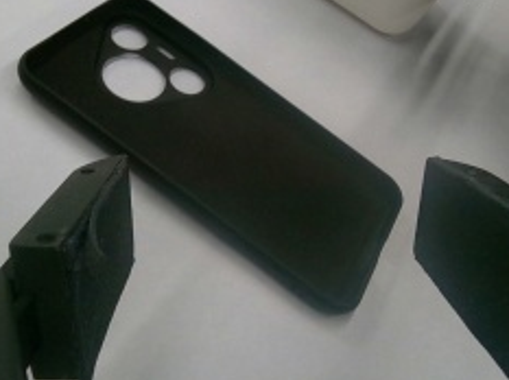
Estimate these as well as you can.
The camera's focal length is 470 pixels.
Q: How much does the black phone case measure along its longest side? A rough figure will do. Tell me briefly.
A: 17cm, roughly.
Q: How far away from the viewer does the black phone case sit? A rough figure will do. Tell me briefly.
A: Somewhere near 21cm.
